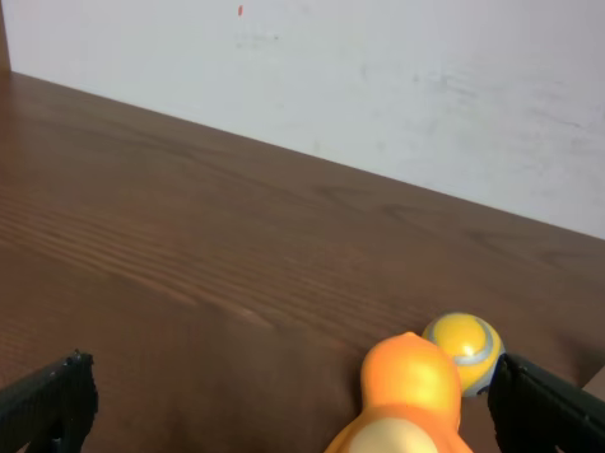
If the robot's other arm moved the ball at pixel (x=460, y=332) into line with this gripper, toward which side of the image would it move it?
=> Left.
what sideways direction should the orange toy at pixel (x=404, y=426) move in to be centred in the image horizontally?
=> Left.
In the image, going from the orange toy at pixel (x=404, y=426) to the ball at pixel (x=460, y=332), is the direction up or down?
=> Up.
